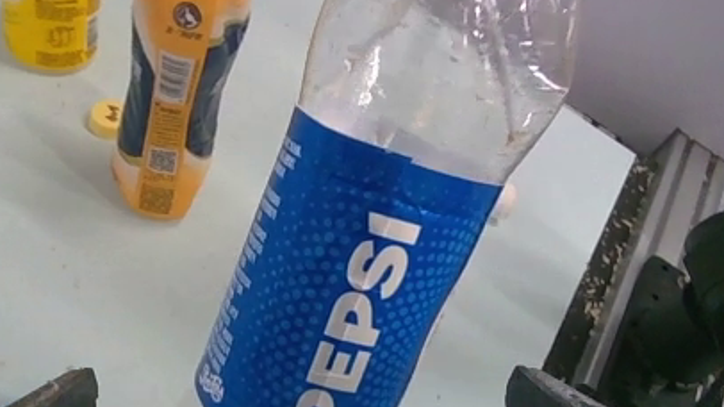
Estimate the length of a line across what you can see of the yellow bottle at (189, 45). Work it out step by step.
Actual size ~ 5.5 cm
Edge pixels: (132, 38), (236, 52)
Size in pixels = sqrt((236 - 132)**2 + (52 - 38)**2) = 105 px
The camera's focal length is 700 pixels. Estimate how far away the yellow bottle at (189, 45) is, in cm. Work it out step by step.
Depth = focal length * actual size / size in pixels = 700 * 5.5 / 105 = 36.7 cm
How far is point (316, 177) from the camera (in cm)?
14.1
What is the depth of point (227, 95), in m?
0.561
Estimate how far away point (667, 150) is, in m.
0.717
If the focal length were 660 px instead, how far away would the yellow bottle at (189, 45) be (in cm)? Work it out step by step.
Depth = focal length * actual size / size in pixels = 660 * 5.5 / 105 = 34.6 cm
